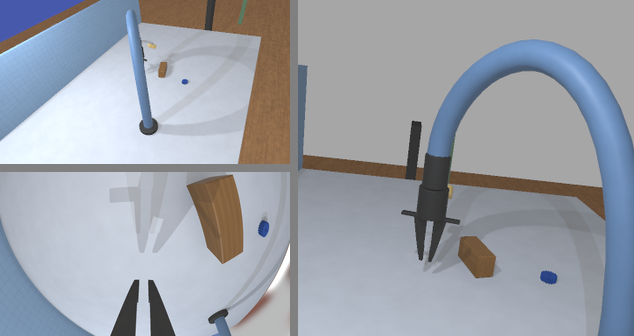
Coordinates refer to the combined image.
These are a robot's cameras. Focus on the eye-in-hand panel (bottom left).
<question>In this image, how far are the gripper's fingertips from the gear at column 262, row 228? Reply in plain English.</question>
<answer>Around 10.4 in, I'd say.</answer>
